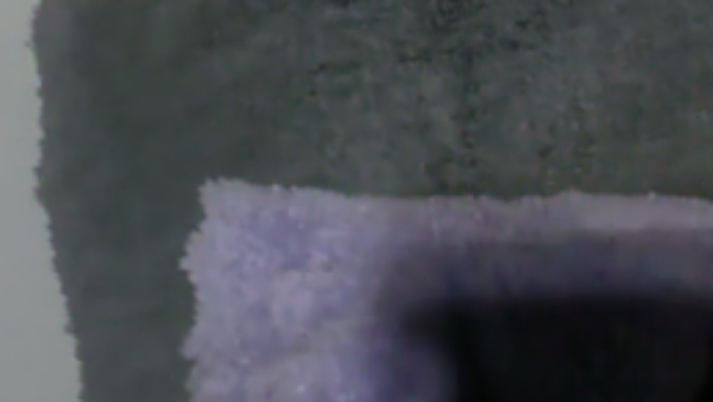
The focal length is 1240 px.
- What's the range from the camera to the surface at x=309, y=23?
- 27.6 centimetres.
- Does the surface at x=562, y=114 lie beyond 50 centimetres of the camera? Answer yes or no.
- No.
- So how far away from us is the surface at x=618, y=31 in this picture?
- 27.3 centimetres.
- What's the distance from my viewpoint to the surface at x=670, y=108?
- 27.4 centimetres.
- Please tell me the depth of the surface at x=155, y=353 as seen from the camera.
- 29.9 centimetres.
